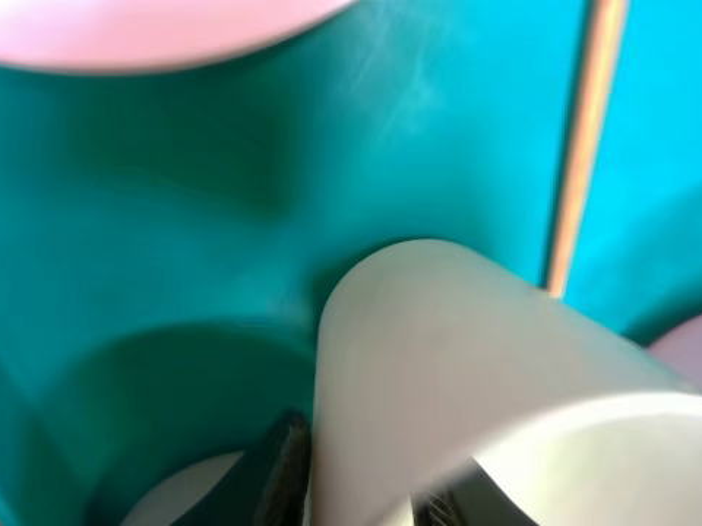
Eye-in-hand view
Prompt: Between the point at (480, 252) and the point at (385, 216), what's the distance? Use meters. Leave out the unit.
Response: 0.031

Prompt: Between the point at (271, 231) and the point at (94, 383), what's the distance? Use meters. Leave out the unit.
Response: 0.070

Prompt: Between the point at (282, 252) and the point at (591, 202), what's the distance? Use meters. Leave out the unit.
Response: 0.092

